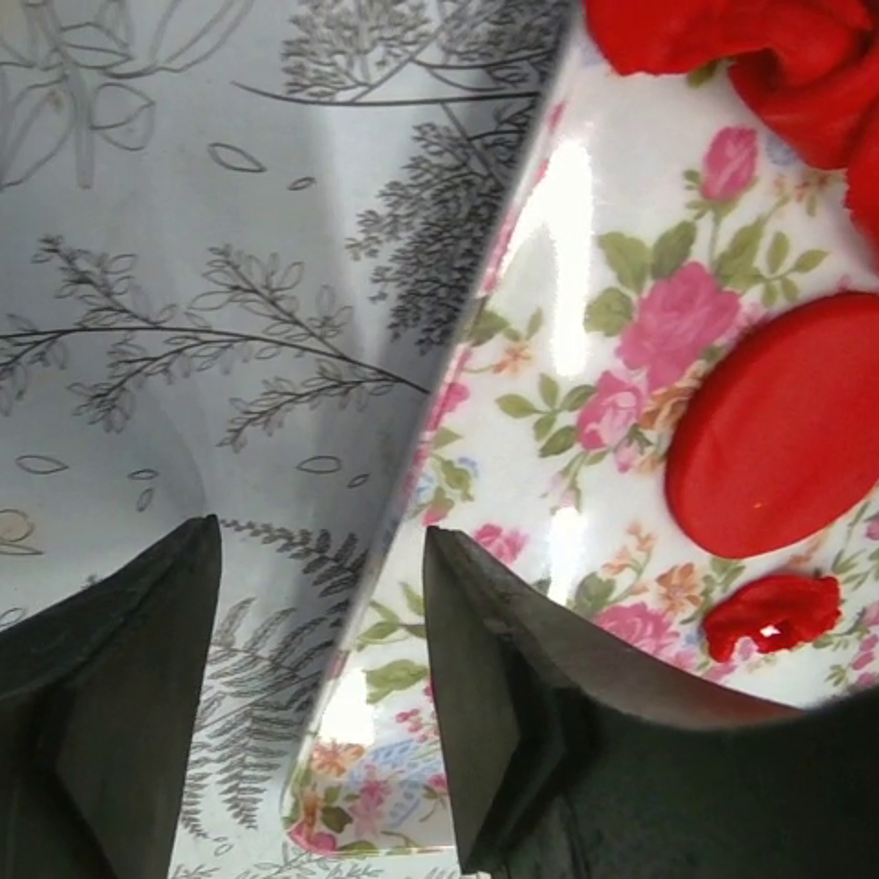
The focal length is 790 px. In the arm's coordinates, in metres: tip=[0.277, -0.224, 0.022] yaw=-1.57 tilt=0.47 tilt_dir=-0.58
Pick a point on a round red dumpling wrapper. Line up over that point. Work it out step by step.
Round red dumpling wrapper: at (799, 416)
Where the gripper would land: (299, 514)
Gap right in the picture ≈ 0.108 m
Gap up in the picture ≈ 0.015 m
Picture right, in the arm's axes = (cos(yaw), sin(yaw)) = (cos(-1.57), sin(-1.57)) = (0.001, -1.000)
Picture up, in the arm's axes = (-sin(yaw), cos(yaw)) = (1.000, 0.001)
Move = gap right * picture right + gap up * picture up = 0.108 * (0.001, -1.000) + 0.015 * (1.000, 0.001) = (0.015, -0.108) m
New position = tip + move = (0.277, -0.224) + (0.015, -0.108) = (0.292, -0.332) m
Length of the move = sqrt(0.015^2 + (-0.108)^2) = 0.109 m
Lined up before the move (within 0.02 m)? 0.109 >= 0.02, so no
